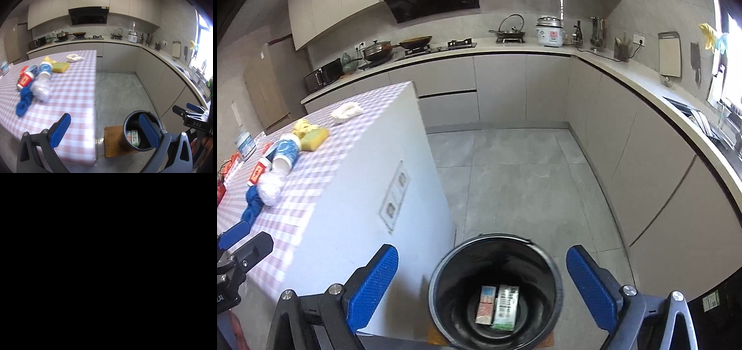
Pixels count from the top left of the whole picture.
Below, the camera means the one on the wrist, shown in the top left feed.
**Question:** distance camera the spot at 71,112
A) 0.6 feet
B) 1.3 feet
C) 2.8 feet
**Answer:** A)

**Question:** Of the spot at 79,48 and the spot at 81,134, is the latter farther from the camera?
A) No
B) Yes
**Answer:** A)

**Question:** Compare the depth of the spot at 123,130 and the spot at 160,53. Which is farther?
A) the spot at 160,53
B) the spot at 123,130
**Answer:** A)

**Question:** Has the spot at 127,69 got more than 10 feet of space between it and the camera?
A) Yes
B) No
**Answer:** B)

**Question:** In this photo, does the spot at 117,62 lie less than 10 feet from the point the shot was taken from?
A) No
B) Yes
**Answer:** B)

